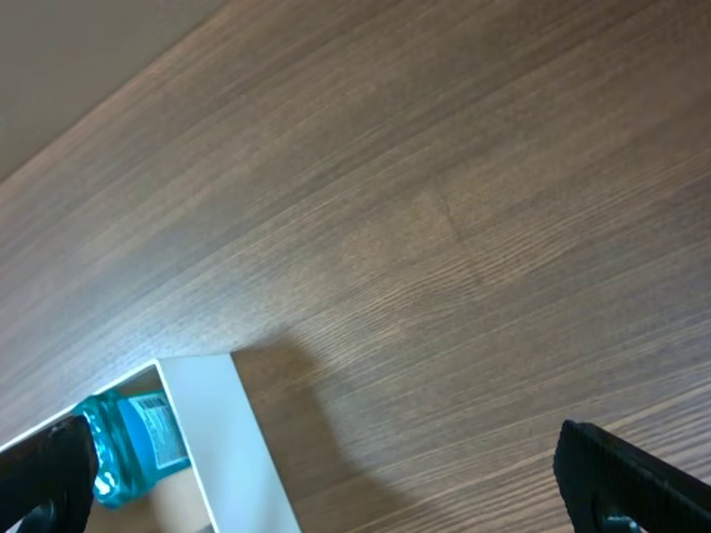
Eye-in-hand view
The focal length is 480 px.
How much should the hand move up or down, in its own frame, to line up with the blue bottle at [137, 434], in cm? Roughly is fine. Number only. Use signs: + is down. 18
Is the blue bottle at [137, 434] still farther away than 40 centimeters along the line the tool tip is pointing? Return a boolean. false
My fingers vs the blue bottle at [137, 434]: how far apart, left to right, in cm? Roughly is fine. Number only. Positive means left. 15
